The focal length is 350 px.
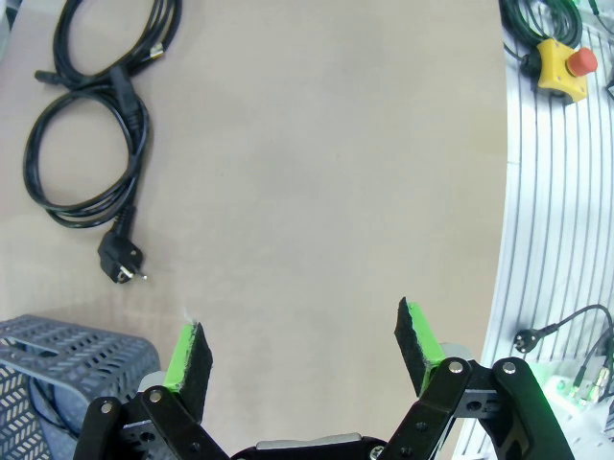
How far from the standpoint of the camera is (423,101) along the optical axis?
0.913ft

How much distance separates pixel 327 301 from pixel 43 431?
0.417 meters

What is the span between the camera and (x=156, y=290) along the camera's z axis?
0.294 metres

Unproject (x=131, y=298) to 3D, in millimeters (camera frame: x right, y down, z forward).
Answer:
(-166, 59, 295)

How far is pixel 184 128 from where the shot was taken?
28.4 cm

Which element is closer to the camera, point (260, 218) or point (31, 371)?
point (31, 371)

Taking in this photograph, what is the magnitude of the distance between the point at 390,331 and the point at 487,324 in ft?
0.317

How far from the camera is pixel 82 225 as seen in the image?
0.897ft

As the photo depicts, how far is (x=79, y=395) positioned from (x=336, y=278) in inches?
8.58

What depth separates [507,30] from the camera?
403 millimetres

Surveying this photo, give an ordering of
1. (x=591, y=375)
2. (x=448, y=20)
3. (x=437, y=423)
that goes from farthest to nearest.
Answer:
(x=591, y=375), (x=448, y=20), (x=437, y=423)

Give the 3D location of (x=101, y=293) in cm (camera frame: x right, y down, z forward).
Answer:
(-20.3, 5.7, 29.6)

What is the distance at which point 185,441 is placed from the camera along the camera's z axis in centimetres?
7.1

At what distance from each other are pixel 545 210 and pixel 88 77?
0.595 metres

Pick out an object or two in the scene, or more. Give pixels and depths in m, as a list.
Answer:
- yellow emergency-stop box (561, 67): 0.353 m
- chunky plug (121, 264): 0.262 m

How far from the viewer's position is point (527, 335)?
16.00 inches

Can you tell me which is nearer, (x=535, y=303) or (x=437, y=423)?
(x=437, y=423)

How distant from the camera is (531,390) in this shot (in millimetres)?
76
